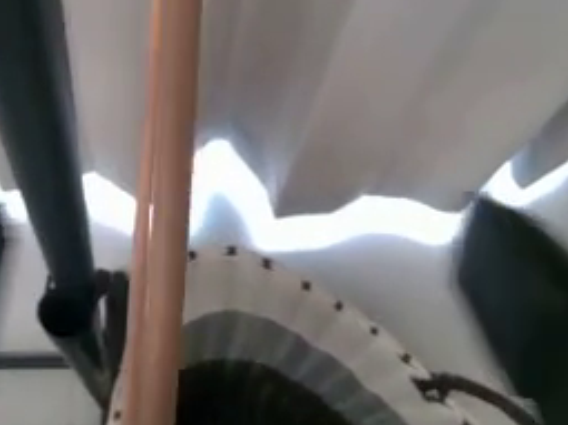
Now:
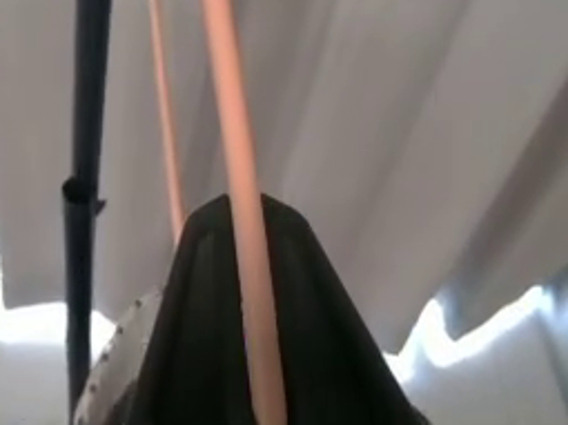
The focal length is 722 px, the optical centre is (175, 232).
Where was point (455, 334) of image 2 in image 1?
[525, 183]
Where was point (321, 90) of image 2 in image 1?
out of view
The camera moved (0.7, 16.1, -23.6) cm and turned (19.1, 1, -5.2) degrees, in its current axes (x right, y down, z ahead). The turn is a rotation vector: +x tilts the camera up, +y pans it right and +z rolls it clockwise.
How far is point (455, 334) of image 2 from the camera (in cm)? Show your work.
Match in image 1: (525, 183)
Lens distortion: small
With the camera's turn undone = (525, 183) rotated by (-19.1, -1, 5.2) degrees = (515, 461)
Parallax in y = 461 - 334 = 127 px
Pixels from centre = 461 - 232 = 229 px
Depth = (focal length · move down - pixels from centre · move ahead) / parallax = (722 · 16.1 - 229 · (-23.6)) / 127 = (11624.2 - (-5404.4)) / 127 = 17028.6 / 127 = 134.1 cm
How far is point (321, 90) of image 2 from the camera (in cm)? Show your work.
Match in image 1: out of view, so can't triangulate
Depth by eye ≈ 88.1 cm
